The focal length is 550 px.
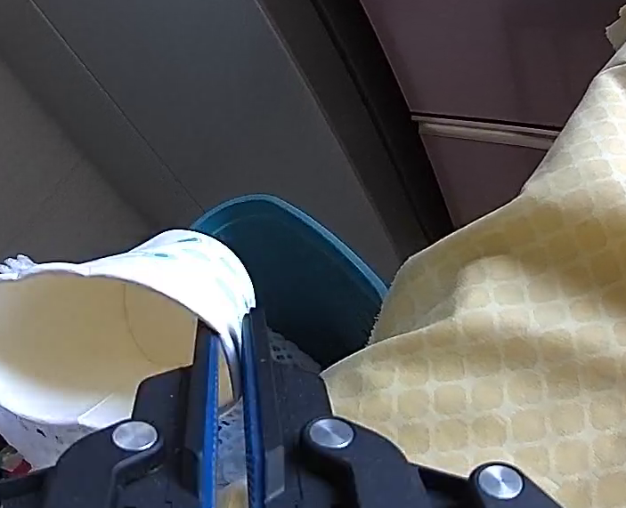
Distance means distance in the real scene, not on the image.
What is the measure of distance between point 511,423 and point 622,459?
0.125ft

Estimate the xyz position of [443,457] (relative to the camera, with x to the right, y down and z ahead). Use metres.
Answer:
(0.041, 0.062, 0.157)

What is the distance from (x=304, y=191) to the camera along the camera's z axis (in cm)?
85.5

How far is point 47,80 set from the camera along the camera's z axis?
1.056 meters

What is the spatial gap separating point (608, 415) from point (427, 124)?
60.4 centimetres

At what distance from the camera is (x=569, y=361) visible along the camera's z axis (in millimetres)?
158

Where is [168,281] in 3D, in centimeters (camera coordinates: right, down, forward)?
(-3.1, 0.6, 11.6)

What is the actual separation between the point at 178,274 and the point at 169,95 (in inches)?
30.59

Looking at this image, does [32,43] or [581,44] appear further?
[32,43]

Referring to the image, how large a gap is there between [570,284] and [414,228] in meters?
0.709

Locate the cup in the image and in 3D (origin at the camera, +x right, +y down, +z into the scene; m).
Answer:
[96, 337], at (-0.053, 0.022, 0.129)

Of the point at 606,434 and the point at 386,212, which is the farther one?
the point at 386,212

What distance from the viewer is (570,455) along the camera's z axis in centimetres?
14.1

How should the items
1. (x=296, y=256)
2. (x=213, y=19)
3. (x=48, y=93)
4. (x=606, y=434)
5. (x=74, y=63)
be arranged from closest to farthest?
(x=606, y=434) → (x=296, y=256) → (x=213, y=19) → (x=74, y=63) → (x=48, y=93)

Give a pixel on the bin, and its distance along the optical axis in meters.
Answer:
[301,266], 0.367 meters

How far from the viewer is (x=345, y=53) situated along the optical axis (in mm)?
663

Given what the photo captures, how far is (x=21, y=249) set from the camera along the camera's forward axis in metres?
1.271

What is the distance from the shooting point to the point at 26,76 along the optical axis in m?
1.117

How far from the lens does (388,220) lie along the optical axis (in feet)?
2.671
